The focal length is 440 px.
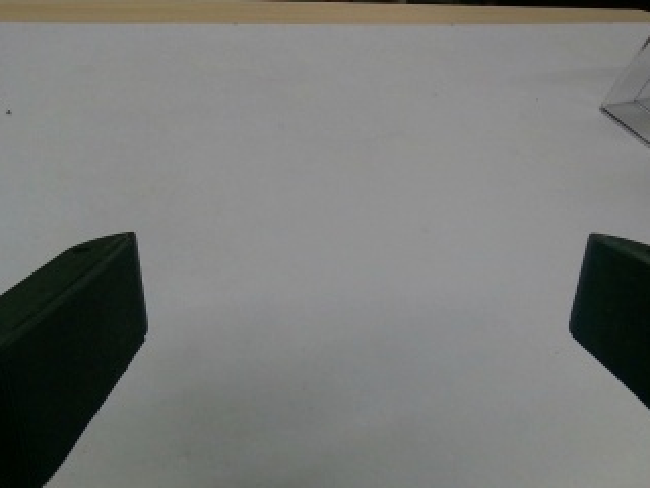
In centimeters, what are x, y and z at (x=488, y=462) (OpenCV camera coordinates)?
(5.8, 7.7, 15.4)

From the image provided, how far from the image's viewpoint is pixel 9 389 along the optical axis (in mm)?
57

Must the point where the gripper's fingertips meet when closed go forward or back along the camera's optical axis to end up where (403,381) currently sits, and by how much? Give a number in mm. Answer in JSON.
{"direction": "forward", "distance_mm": 59}

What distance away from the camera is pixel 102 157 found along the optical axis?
0.225 meters

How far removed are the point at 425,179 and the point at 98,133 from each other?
0.595 ft

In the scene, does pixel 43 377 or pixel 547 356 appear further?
pixel 547 356

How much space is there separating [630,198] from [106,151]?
308 mm

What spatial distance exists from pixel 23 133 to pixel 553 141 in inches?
12.71

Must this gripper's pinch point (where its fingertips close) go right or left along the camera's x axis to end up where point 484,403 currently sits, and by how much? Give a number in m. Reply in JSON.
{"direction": "right", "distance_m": 0.050}

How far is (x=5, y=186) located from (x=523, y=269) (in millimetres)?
250

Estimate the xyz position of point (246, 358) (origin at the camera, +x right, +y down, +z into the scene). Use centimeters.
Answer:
(-2.9, 4.3, 16.7)

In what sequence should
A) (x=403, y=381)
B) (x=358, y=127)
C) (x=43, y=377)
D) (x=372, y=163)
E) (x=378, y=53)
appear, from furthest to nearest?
(x=378, y=53) → (x=358, y=127) → (x=372, y=163) → (x=403, y=381) → (x=43, y=377)

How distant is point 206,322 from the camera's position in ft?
0.571

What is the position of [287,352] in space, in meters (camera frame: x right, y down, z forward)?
(-0.015, 0.042, 0.171)

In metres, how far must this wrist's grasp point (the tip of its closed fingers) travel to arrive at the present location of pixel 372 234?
0.108

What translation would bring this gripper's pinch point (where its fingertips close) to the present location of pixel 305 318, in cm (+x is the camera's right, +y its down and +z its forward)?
(-1.9, 2.9, 7.1)

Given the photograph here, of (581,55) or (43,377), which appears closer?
(43,377)

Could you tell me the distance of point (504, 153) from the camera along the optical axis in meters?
0.282

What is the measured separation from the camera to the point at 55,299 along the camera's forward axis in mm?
67

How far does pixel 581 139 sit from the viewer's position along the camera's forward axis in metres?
0.309

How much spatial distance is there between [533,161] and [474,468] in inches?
7.92

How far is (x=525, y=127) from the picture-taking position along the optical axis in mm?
308

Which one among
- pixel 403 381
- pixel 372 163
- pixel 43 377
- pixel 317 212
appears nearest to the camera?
pixel 43 377

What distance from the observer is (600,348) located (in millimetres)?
84

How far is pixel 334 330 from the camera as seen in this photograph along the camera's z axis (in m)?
0.180

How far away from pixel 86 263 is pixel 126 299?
0.012m

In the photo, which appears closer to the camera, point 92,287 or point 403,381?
point 92,287
